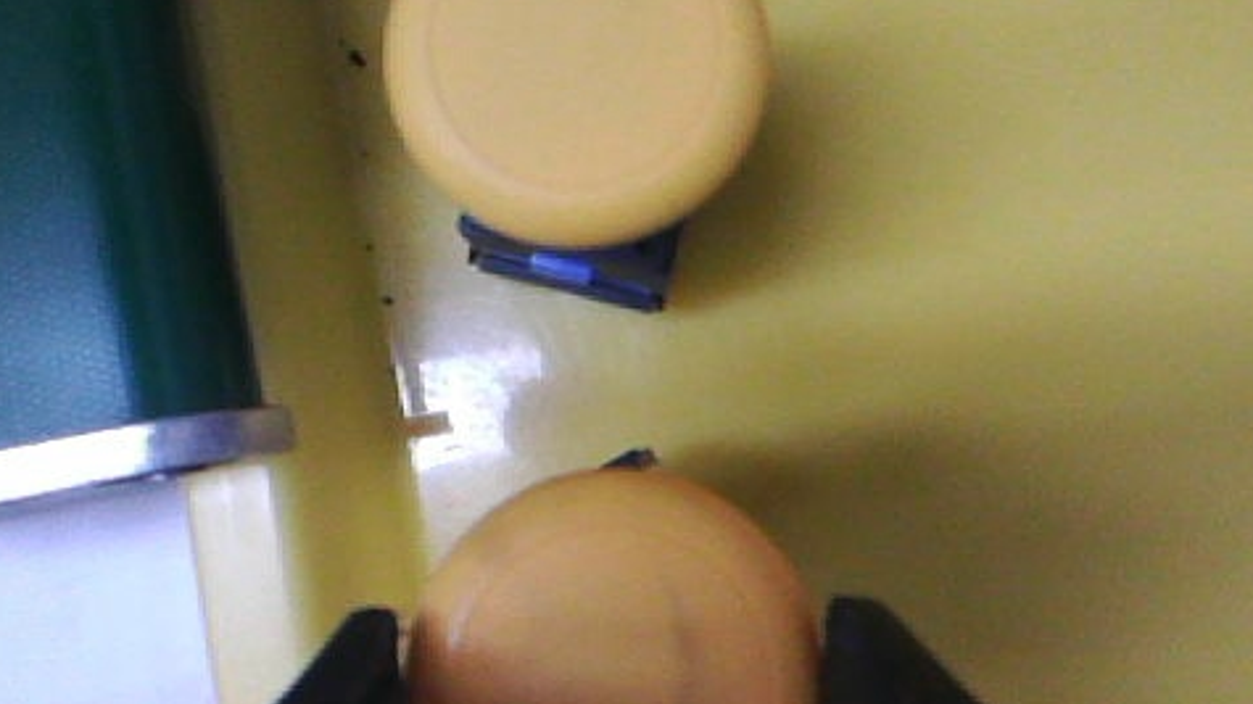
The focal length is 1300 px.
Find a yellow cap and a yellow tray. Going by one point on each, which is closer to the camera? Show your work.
Yellow cap: pixel (576, 27), depth: about 13.2 cm
Yellow tray: pixel (1061, 330), depth: about 20.6 cm
Depths: 13.2 < 20.6
Closer: yellow cap
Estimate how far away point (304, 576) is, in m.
0.176
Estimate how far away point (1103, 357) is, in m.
0.205
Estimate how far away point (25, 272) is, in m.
0.138
